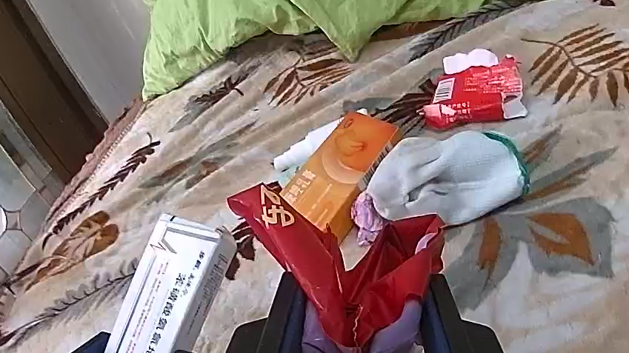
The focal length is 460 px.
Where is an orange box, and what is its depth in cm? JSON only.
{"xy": [324, 190], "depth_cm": 31.8}
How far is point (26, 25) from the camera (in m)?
0.897
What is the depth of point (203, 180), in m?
0.460
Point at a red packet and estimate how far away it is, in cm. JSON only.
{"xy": [497, 103], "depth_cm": 34.3}
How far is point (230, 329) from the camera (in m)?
0.289
